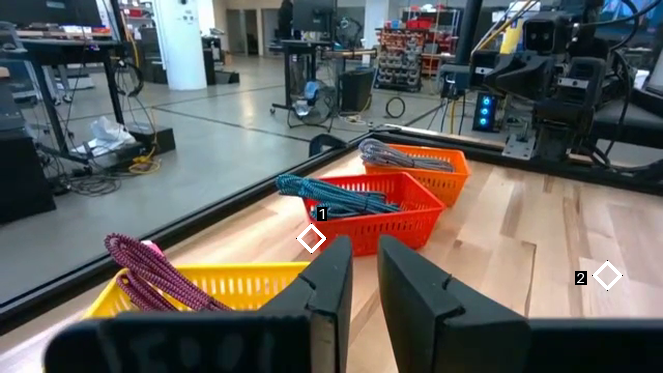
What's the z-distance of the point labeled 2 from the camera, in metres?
0.37m.
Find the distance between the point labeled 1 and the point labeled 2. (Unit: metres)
0.34m.
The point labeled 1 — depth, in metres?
0.43m.
